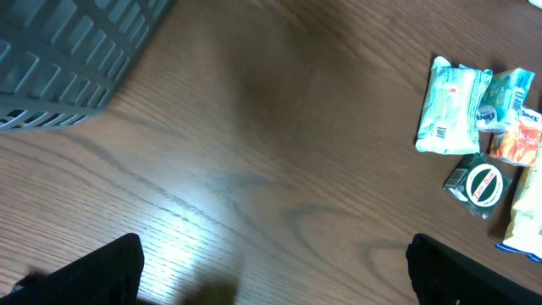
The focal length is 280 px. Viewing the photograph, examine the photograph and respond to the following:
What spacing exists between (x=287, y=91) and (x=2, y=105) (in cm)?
25.6

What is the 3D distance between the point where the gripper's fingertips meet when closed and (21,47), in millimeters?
163

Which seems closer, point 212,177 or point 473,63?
point 212,177

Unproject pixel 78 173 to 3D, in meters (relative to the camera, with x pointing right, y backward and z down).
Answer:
(-0.219, -0.306, 0.023)

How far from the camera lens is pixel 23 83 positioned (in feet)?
0.517

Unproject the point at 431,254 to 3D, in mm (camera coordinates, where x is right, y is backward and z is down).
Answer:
(47, -80, 30)

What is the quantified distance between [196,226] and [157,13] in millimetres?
233

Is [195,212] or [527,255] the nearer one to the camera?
[195,212]

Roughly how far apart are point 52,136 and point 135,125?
0.294ft

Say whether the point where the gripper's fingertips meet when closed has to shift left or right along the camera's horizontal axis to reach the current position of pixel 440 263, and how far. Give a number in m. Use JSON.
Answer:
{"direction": "right", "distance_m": 0.047}

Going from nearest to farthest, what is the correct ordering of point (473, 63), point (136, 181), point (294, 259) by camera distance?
1. point (136, 181)
2. point (294, 259)
3. point (473, 63)

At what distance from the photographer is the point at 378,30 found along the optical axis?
1.166 feet

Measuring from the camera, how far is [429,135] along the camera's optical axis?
1.144ft

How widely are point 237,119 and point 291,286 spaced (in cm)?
22.0

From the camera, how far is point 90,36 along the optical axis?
0.188m

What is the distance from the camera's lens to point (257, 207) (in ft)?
1.104

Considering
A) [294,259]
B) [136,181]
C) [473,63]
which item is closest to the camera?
[136,181]

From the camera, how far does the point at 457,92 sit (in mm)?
338

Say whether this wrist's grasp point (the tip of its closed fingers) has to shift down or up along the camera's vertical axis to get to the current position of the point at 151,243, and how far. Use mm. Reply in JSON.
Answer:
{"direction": "down", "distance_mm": 72}

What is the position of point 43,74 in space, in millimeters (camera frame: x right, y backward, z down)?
(-142, -168, -49)

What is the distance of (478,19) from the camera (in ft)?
1.238

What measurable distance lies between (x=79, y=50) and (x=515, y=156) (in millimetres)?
489

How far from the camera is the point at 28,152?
0.978 ft

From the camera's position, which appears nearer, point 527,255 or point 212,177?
point 212,177

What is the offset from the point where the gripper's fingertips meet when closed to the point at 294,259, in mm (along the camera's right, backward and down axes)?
(27, -249, 100)

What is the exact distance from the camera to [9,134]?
29.5 cm

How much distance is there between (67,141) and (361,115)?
348 millimetres
